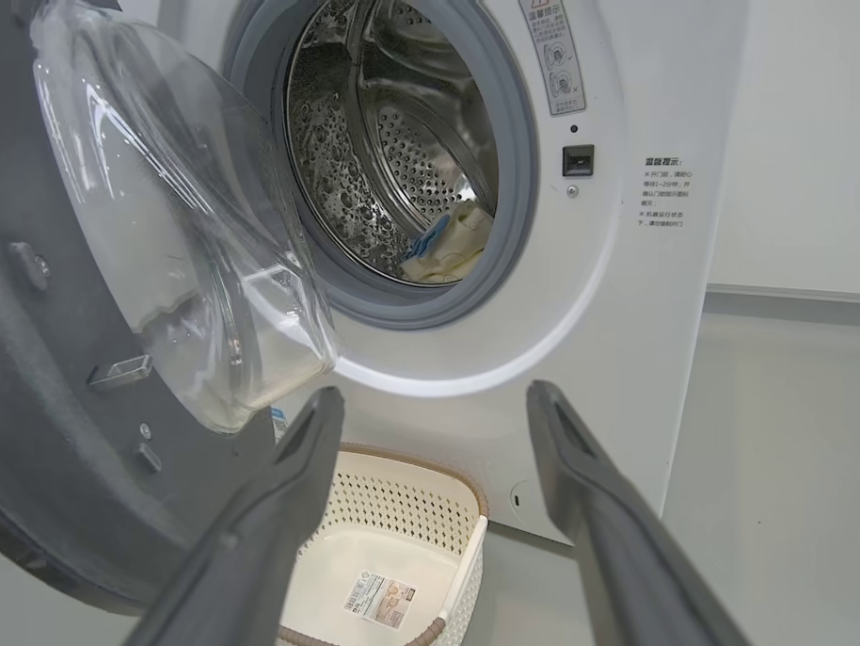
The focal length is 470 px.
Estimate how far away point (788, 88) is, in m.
0.737
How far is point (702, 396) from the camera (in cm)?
77.6
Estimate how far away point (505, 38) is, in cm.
30.7
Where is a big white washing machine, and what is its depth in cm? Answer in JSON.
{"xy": [527, 109], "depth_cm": 32.5}
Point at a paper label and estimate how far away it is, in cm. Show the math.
Location: (381, 596)
Edge pixels: (353, 588), (407, 610)
Span in pixels = √((407 − 353)² + (610 − 588)²) = 58 px
Physical span ≈ 7.2 cm
Depth = focal length × physical span / span in pixels = 470 × 7.2 / 58 = 58.3 cm
